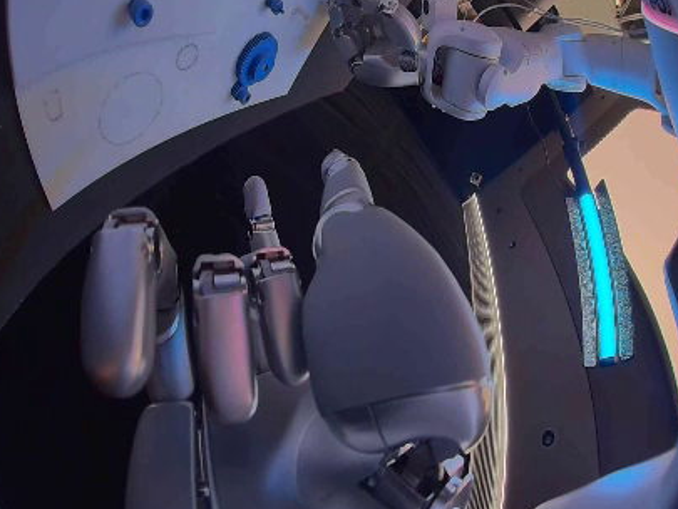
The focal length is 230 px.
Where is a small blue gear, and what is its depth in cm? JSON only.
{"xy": [255, 64], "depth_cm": 23.1}
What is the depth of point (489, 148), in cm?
202.4
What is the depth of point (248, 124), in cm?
38.7
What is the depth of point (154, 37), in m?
0.113
